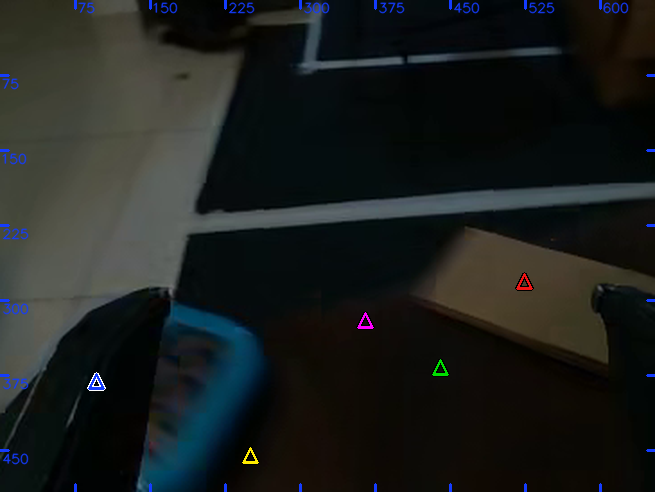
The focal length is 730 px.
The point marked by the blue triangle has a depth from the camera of 8.3 centimeters.
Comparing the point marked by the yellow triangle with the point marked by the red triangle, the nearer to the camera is the point marked by the yellow triangle.
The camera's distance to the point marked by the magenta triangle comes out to 25.0 centimeters.
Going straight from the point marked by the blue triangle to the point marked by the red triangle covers 18.9 centimeters.
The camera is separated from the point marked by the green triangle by 23.3 centimeters.
